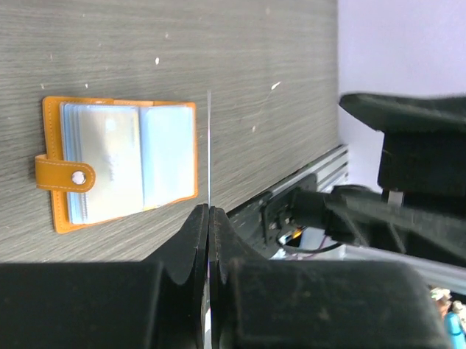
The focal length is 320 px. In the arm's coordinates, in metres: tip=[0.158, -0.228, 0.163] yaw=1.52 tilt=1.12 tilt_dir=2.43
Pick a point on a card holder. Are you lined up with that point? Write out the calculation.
Card holder: pixel (64, 177)
Where the gripper would land if it went straight down: (78, 192)
Offset right in the picture ≈ -0.006 m
Offset up in the picture ≈ 0.011 m
Picture right, in the arm's axes = (cos(yaw), sin(yaw)) = (cos(1.52), sin(1.52)) = (0.051, 0.999)
Picture up, in the arm's axes = (-sin(yaw), cos(yaw)) = (-0.999, 0.051)
Move = offset right · picture right + offset up · picture up = -0.006 · (0.051, 0.999) + 0.011 · (-0.999, 0.051) = (-0.011, -0.005) m
New position = tip + move = (0.158, -0.228) + (-0.011, -0.005) = (0.147, -0.233) m
Length of the move = √((-0.011)² + (-0.005)²) = 0.012 m
Lined up (within 0.02 m)? 0.012 < 0.02, so yes
